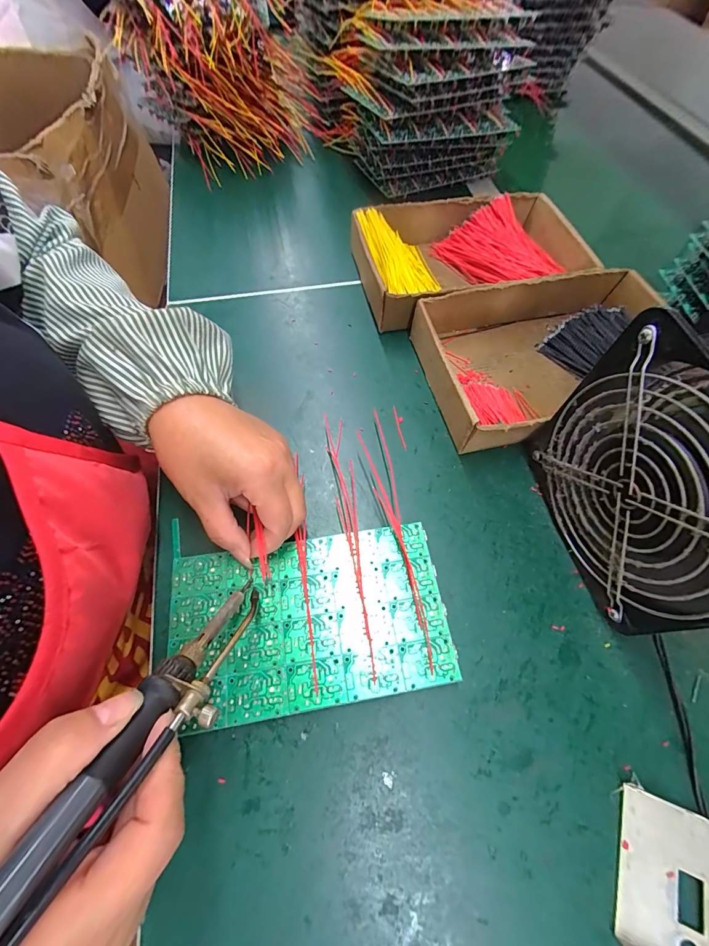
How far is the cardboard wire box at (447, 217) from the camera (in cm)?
40.8
